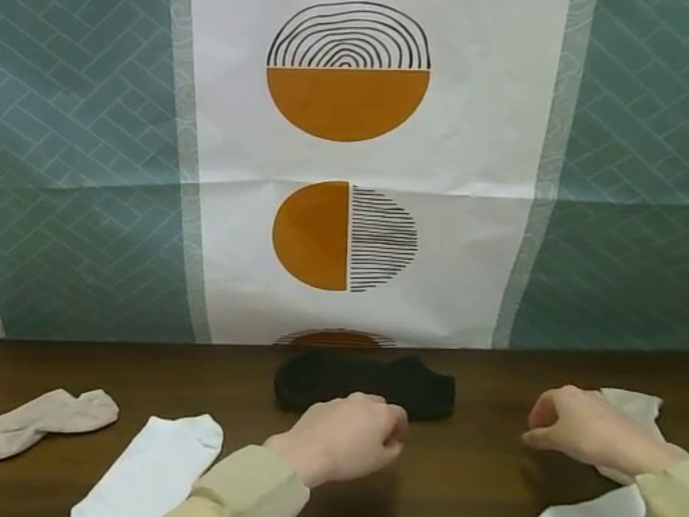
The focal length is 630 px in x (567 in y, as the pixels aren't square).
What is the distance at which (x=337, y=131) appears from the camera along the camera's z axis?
622 mm

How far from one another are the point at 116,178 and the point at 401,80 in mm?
298

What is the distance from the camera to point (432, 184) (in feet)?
2.095

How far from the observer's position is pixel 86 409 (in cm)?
63.3

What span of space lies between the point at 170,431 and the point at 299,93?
387 millimetres

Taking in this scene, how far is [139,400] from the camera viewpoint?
0.664m

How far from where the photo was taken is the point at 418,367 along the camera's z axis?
2.343 feet

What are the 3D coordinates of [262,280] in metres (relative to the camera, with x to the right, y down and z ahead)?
(-0.092, 0.027, 0.714)

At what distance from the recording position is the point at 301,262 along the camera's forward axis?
0.700m

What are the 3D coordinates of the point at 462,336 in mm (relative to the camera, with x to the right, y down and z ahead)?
(131, 96, 774)

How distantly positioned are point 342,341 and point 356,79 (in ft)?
1.133

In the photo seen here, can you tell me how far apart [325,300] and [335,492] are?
0.732 ft

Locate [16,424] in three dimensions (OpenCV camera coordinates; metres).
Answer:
(-0.323, 0.184, 0.606)

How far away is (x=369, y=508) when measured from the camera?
1.888ft

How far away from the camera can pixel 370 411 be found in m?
0.512

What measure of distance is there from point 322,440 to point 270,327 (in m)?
0.302

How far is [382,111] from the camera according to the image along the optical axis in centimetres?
60.9

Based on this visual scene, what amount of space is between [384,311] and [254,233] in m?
0.178
